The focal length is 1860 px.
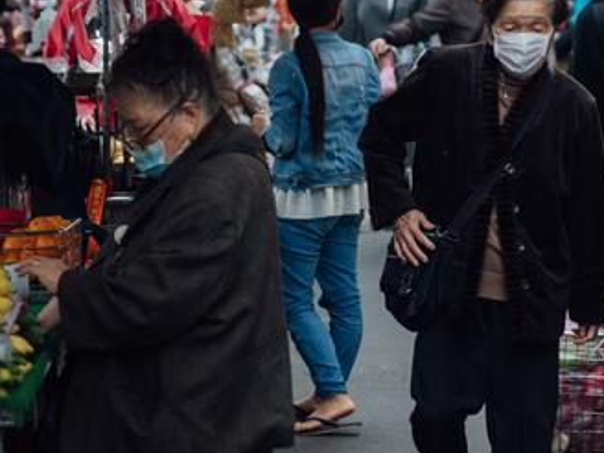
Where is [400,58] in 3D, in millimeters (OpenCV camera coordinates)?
(889, -1520, 16802)

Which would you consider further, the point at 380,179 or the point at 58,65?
the point at 58,65

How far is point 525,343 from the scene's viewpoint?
5.77 m

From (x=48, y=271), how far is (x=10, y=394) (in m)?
0.41

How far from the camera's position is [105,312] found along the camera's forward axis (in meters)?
4.46

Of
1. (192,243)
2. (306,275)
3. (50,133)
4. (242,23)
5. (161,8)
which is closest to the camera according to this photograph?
(192,243)

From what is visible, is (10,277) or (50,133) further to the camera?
(50,133)

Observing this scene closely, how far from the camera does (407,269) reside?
5801 mm

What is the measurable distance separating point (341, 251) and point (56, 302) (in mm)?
3810

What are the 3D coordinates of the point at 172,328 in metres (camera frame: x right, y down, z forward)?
(-0.31, 0.24, 4.47)

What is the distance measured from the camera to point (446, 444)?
19.8 feet

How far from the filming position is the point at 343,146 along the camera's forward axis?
824 centimetres

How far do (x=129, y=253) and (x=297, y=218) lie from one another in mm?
3558

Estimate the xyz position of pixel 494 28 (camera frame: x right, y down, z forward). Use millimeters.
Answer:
(598, -615, 5786)

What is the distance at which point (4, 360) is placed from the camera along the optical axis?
4566mm

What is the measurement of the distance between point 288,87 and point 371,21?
7.69 metres

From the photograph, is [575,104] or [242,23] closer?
[575,104]

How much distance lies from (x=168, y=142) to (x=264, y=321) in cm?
51

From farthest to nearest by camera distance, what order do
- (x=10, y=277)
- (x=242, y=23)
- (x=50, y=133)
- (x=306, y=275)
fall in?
(x=242, y=23), (x=306, y=275), (x=50, y=133), (x=10, y=277)

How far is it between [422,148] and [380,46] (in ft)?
23.6

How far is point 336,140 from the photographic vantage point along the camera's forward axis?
824 centimetres

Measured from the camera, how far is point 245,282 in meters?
4.58

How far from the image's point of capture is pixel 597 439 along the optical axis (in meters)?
7.31
